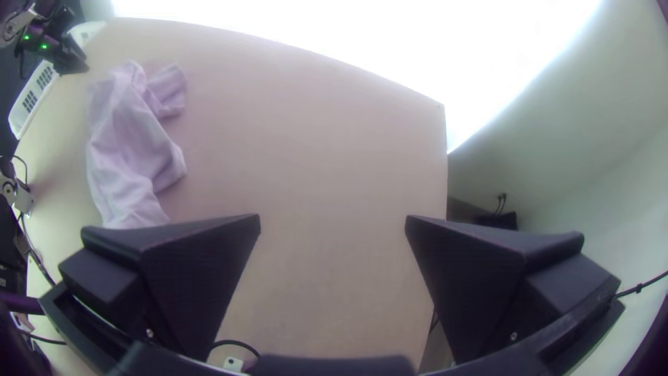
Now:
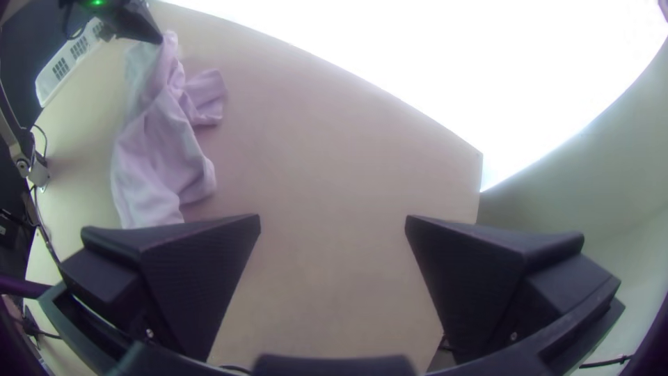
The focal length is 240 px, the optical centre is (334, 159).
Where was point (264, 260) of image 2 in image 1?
hidden
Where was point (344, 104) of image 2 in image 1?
[297, 76]
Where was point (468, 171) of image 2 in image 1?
[429, 123]
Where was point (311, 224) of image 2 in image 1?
[279, 188]
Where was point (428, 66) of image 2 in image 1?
[377, 35]
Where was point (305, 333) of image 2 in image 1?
[293, 300]
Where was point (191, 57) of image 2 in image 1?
[150, 59]
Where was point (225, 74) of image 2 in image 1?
[184, 68]
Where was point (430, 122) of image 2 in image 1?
[384, 83]
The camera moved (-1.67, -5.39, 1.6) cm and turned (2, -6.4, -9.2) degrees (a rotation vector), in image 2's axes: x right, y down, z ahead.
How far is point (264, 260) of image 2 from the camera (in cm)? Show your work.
Match in image 1: hidden, so can't triangulate
Estimated depth: about 32.8 cm
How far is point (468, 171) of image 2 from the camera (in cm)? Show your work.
Match in image 1: (429, 123)
Lens distortion: too large to triangulate
Estimated depth: about 50.0 cm
